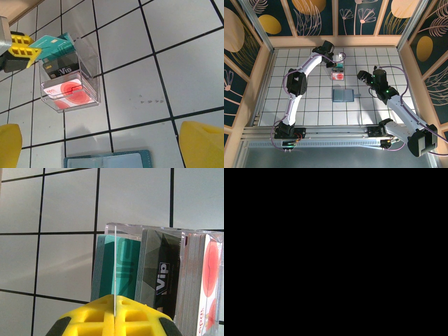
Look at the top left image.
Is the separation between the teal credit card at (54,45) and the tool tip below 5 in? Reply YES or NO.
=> NO
